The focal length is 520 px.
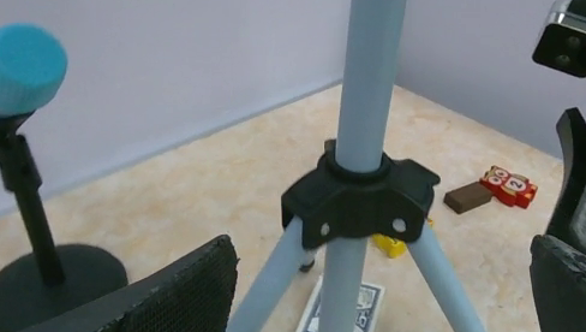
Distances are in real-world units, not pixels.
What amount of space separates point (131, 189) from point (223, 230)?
12.8cm

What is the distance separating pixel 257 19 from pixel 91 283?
429 mm

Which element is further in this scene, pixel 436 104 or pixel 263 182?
pixel 436 104

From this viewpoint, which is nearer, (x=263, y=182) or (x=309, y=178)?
(x=309, y=178)

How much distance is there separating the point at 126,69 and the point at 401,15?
533 mm

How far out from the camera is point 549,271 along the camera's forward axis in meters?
0.122

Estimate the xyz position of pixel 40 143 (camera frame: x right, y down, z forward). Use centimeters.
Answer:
(-26.9, -2.3, 61.5)

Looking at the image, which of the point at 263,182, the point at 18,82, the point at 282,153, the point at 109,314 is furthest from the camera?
the point at 282,153

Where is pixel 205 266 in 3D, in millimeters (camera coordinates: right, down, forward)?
(-20, 24, 127)

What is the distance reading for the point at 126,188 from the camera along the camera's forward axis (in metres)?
0.637

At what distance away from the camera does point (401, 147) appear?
2.439ft

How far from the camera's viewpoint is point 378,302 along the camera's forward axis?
47.5 cm

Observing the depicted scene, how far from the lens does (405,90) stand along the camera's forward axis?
0.901 m

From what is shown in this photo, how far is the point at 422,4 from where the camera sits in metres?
0.901

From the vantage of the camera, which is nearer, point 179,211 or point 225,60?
point 179,211

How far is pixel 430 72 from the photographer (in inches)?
36.90

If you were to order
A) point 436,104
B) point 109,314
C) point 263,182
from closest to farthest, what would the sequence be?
point 109,314, point 263,182, point 436,104

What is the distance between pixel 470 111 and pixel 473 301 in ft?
1.595

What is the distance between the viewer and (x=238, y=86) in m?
0.784

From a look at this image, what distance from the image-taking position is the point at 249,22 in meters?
0.752

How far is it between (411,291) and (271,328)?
0.144 m

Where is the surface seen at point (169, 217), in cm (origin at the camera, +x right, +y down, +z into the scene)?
(-13.1, 5.6, 59.8)
